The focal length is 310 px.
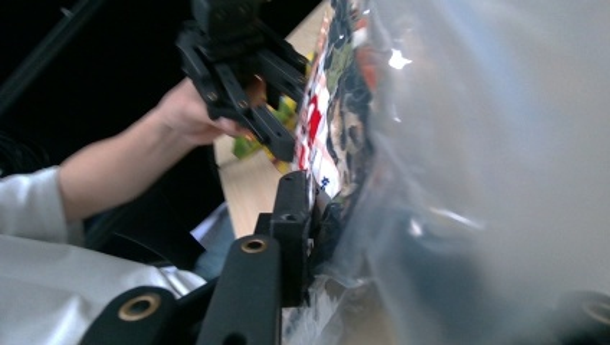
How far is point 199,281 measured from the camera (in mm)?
421

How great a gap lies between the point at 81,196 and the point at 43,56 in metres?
0.84

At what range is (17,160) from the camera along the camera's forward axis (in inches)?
39.38

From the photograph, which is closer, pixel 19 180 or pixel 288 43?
pixel 288 43

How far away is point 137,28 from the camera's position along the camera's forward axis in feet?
3.46

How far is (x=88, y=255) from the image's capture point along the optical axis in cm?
45.5

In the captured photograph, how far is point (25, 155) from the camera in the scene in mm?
1011

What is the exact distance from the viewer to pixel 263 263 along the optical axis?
63 mm

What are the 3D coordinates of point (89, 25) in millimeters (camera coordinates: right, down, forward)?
(-693, -480, 1001)

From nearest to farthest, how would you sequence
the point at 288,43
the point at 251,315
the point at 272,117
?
the point at 251,315
the point at 272,117
the point at 288,43

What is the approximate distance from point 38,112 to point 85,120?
5.16 inches

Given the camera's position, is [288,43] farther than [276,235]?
Yes

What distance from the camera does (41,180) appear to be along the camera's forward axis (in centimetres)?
44.8

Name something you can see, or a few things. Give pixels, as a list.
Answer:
- bag (461,144)

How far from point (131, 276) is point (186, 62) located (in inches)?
13.89

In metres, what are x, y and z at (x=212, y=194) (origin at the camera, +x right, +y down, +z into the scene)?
(-0.434, 0.100, 1.473)

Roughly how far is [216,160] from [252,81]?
0.23 meters

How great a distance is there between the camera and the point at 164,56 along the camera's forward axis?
1.13 metres
